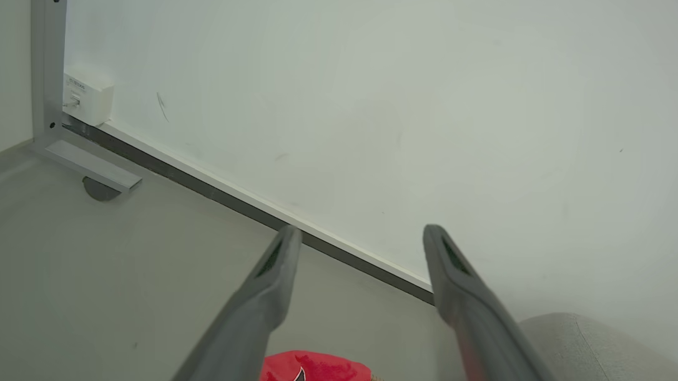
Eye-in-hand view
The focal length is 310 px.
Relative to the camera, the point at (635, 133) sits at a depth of 56.9 centimetres.
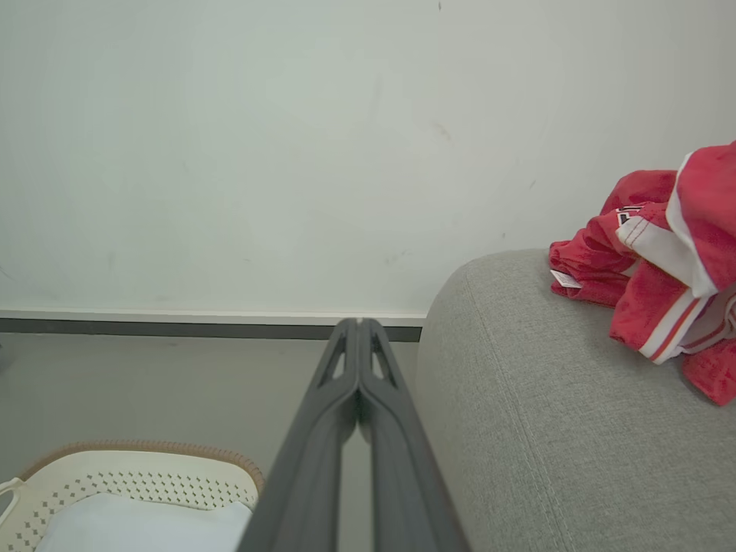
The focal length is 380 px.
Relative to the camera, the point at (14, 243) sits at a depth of 71.6 centimetres.
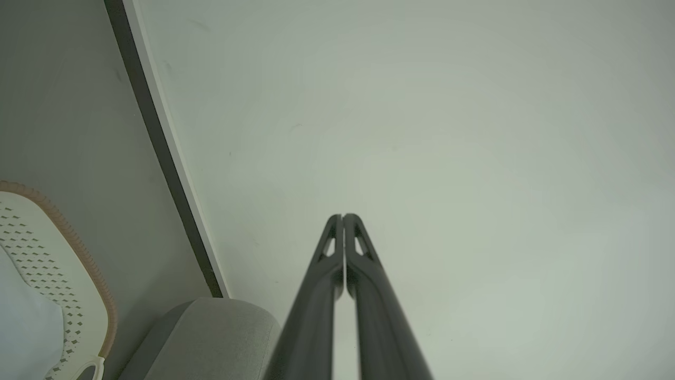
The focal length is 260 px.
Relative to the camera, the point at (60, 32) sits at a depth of 33.8 centimetres.
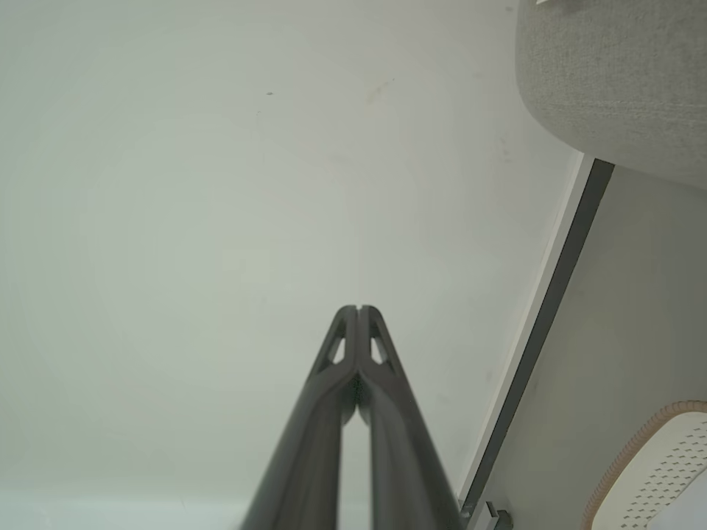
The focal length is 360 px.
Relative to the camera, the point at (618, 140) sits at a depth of 24.6 centimetres.
